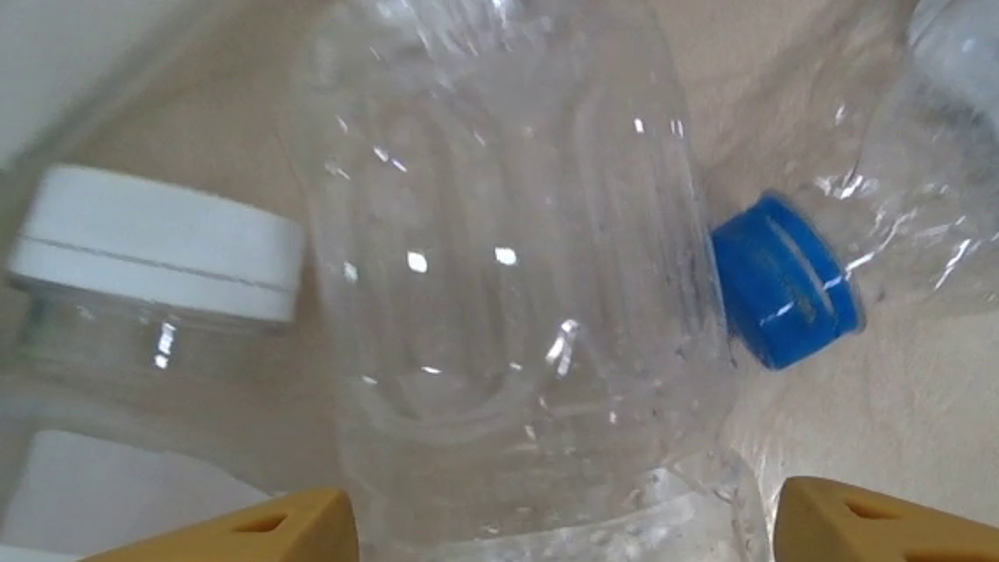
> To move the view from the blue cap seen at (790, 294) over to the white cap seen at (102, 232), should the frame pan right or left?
Left
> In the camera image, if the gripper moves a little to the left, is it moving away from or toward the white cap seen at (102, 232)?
Toward
